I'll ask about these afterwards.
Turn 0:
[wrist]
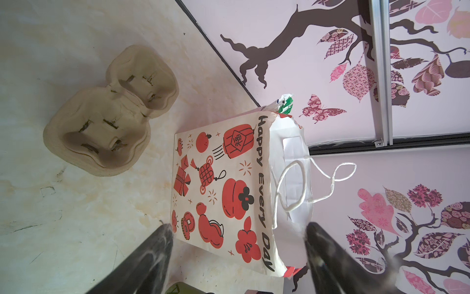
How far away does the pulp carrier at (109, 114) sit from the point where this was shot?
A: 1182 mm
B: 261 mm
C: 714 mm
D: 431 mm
B
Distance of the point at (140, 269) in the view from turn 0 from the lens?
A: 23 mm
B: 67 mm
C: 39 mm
B
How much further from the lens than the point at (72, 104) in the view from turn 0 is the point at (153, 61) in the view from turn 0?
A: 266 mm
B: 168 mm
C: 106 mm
C
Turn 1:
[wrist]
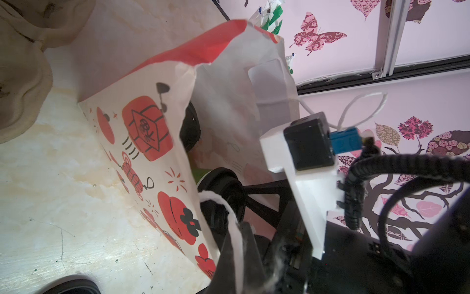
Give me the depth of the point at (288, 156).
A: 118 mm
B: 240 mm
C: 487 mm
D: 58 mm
A
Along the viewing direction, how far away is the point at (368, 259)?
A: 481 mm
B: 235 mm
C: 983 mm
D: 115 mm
D
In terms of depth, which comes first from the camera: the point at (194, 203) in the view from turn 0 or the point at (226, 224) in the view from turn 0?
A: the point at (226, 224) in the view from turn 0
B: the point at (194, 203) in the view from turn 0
A
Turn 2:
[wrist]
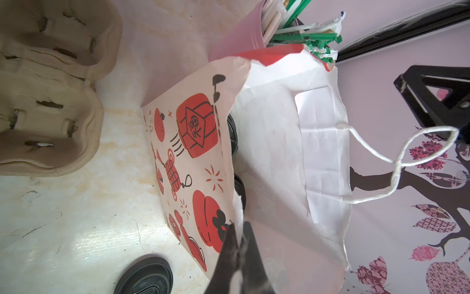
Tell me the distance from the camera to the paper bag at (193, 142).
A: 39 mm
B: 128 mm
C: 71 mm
B
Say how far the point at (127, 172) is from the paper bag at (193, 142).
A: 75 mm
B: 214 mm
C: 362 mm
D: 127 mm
B
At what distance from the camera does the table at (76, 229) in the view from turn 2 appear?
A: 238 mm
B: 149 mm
A
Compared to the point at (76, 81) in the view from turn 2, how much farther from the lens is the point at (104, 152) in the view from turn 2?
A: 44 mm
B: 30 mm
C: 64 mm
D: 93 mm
C
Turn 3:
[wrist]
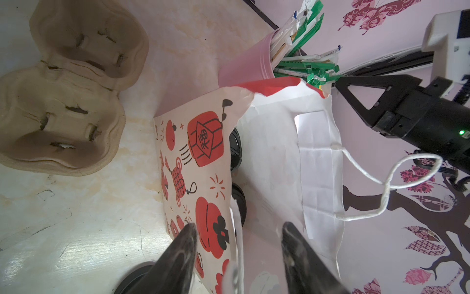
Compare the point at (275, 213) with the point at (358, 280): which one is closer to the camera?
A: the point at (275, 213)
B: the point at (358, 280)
A
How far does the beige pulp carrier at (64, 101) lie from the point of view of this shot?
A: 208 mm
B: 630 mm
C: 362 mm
A
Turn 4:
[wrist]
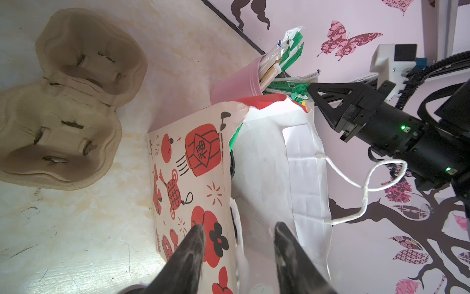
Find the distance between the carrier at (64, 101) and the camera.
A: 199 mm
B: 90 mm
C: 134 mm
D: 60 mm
A
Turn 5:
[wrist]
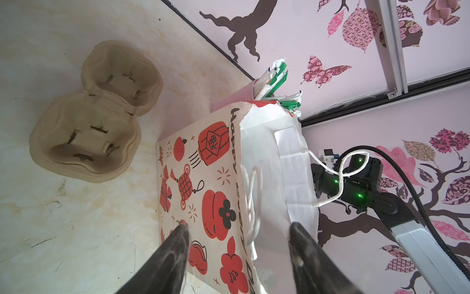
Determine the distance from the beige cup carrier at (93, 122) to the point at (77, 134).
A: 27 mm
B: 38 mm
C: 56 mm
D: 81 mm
A
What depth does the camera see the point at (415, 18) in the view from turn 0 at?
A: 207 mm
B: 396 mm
B
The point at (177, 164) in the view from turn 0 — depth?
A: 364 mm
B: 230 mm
A
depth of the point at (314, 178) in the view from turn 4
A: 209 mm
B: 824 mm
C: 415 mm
A
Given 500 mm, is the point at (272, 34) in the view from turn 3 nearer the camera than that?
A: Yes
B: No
A
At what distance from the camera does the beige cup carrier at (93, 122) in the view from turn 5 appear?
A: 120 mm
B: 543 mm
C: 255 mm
C
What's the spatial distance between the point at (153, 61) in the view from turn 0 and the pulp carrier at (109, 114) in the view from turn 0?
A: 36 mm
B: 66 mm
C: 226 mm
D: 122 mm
D
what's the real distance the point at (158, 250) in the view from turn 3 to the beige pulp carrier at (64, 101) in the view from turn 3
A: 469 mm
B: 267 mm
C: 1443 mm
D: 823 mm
B
